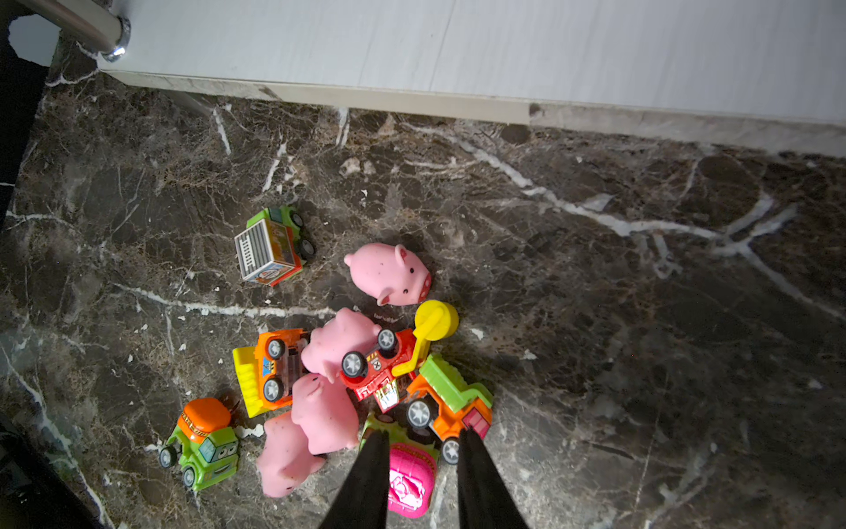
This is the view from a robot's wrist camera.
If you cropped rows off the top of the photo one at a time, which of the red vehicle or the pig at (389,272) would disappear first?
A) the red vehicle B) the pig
B
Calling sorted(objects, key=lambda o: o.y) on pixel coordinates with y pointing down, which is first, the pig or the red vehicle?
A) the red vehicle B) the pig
B
